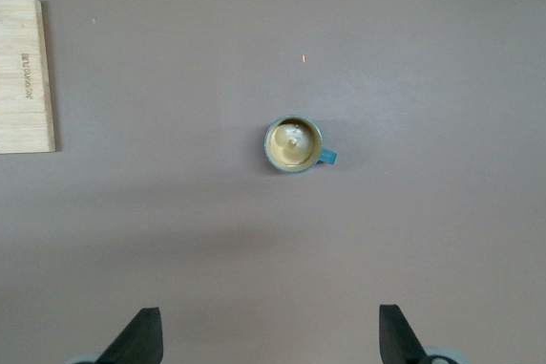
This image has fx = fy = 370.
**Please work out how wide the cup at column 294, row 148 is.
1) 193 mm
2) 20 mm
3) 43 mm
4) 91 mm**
4) 91 mm

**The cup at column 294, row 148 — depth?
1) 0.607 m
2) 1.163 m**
1) 0.607 m

